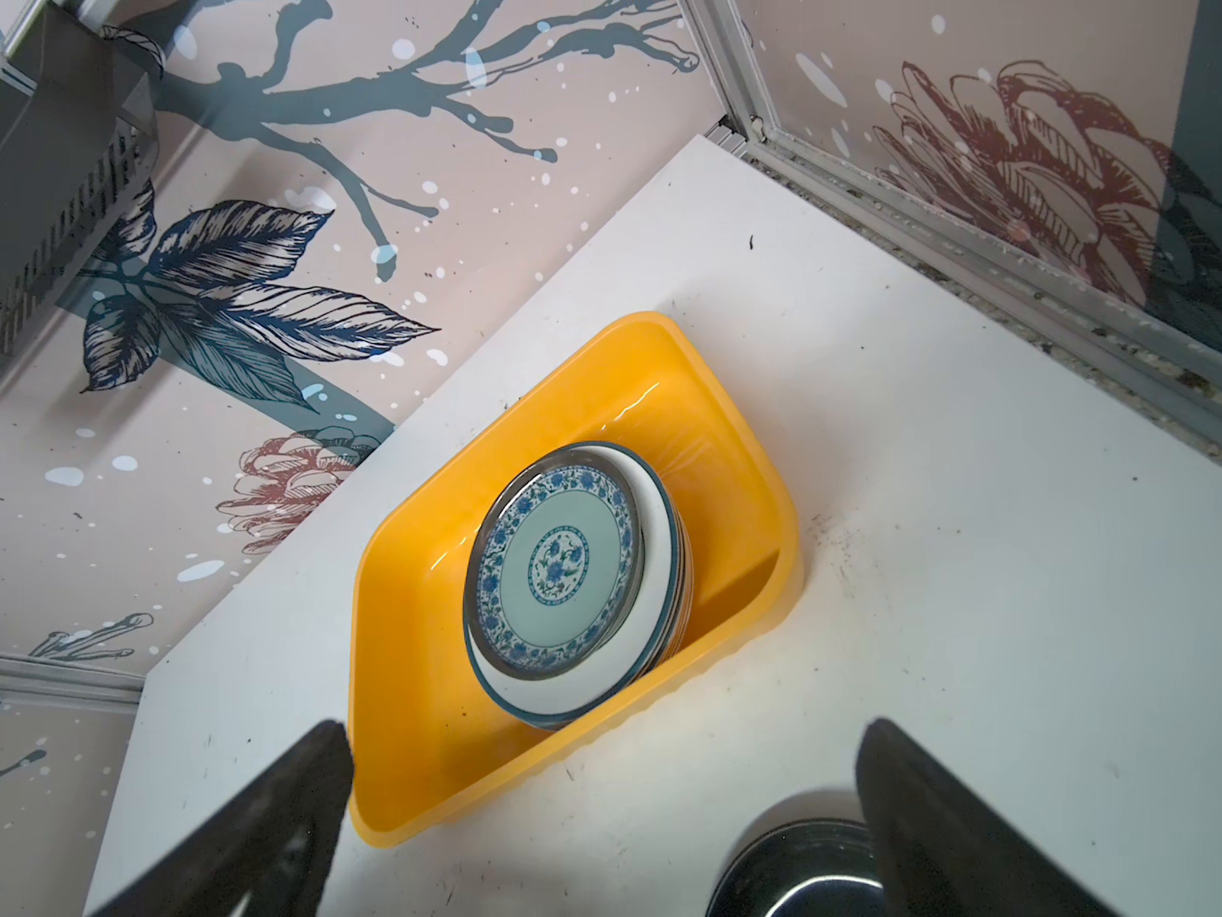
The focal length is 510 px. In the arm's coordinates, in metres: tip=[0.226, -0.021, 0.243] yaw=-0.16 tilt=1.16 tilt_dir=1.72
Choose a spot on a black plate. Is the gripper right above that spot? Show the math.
Black plate: at (803, 873)
Going straight down, the gripper lands at: (879, 801)
Error right in the picture ~ -0.038 m
Error up in the picture ~ -0.027 m
Picture right, in the arm's axes = (cos(yaw), sin(yaw)) = (cos(-0.16), sin(-0.16)) = (0.987, -0.159)
Picture up, in the arm's axes = (-sin(yaw), cos(yaw)) = (0.159, 0.987)
Move = error right * picture right + error up * picture up = -0.038 * (0.987, -0.159) + (-0.027) * (0.159, 0.987) = (-0.042, -0.021) m
Goal = tip + move = (0.226, -0.021) + (-0.042, -0.021) = (0.184, -0.042) m
Length of the move = sqrt((-0.042)**2 + (-0.021)**2) = 0.047 m
Lined up (within 0.02 m)? 0.047 >= 0.02, so no
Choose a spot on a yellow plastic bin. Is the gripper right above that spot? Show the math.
Yellow plastic bin: at (441, 750)
Going straight down, the gripper lands at: (879, 801)
Error right in the picture ~ -0.313 m
Error up in the picture ~ 0.036 m
Picture right, in the arm's axes = (cos(yaw), sin(yaw)) = (cos(-0.16), sin(-0.16)) = (0.987, -0.159)
Picture up, in the arm's axes = (-sin(yaw), cos(yaw)) = (0.159, 0.987)
Move = error right * picture right + error up * picture up = -0.313 * (0.987, -0.159) + 0.036 * (0.159, 0.987) = (-0.303, 0.085) m
Goal = tip + move = (0.226, -0.021) + (-0.303, 0.085) = (-0.077, 0.064) m
Length of the move = sqrt((-0.303)**2 + 0.085**2) = 0.315 m
Lined up (within 0.02 m)? 0.315 >= 0.02, so no
